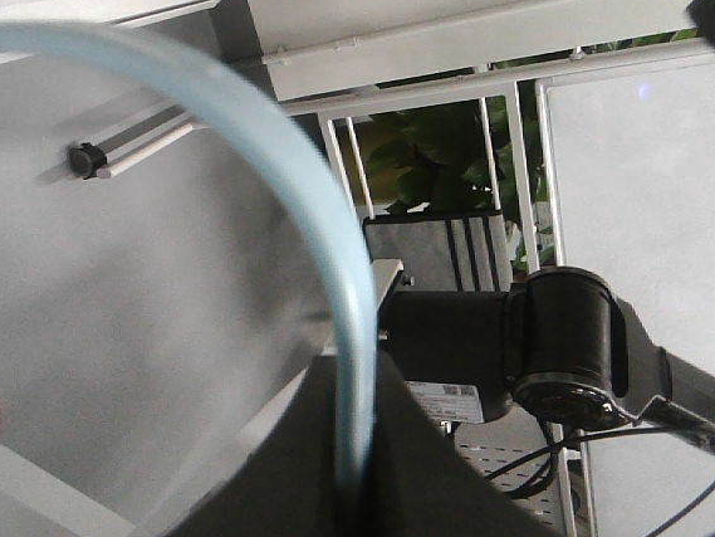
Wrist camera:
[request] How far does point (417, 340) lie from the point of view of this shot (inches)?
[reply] approximately 17.2 inches
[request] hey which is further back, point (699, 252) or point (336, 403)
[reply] point (699, 252)
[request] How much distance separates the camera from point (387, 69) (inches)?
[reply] approximately 55.5 inches
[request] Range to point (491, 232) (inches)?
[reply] approximately 47.0 inches
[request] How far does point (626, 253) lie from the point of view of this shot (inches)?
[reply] approximately 44.9 inches
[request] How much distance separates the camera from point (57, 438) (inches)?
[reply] approximately 43.1 inches
